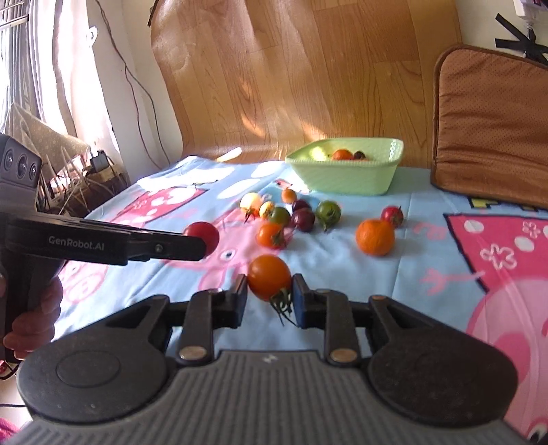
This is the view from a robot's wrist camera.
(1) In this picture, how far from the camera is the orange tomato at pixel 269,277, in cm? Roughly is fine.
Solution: 13
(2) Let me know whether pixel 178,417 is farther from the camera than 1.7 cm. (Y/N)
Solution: Y
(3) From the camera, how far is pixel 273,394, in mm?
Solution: 42
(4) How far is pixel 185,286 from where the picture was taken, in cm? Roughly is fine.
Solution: 25
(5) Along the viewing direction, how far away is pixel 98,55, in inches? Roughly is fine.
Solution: 22
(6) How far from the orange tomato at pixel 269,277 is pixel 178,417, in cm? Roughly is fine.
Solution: 10
